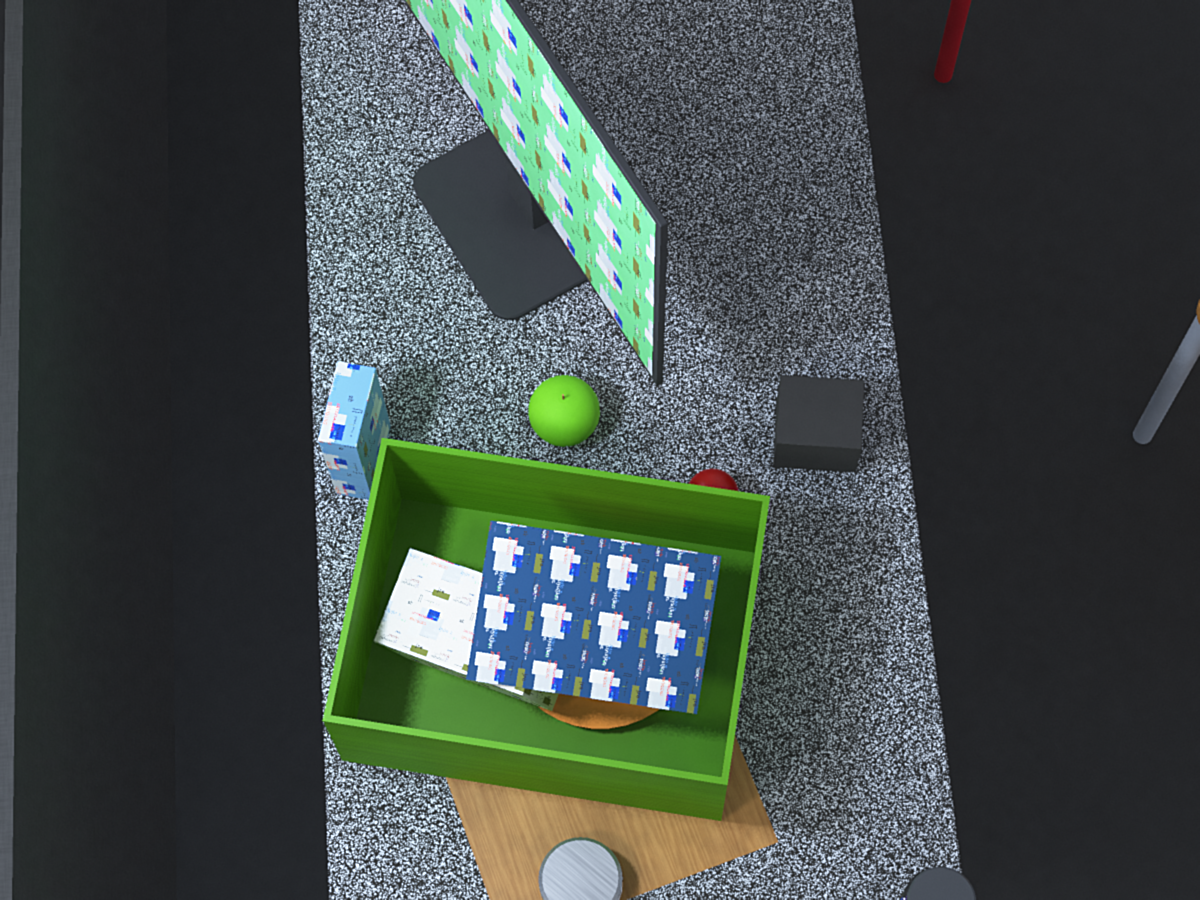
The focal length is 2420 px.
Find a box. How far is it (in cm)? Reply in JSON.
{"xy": [818, 423], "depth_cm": 256.9}
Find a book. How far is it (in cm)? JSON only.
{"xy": [593, 617], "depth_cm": 241.2}
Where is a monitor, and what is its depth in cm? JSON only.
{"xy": [539, 181], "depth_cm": 251.8}
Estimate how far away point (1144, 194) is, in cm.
366.0
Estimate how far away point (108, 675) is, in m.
2.940
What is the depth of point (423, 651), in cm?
245.1
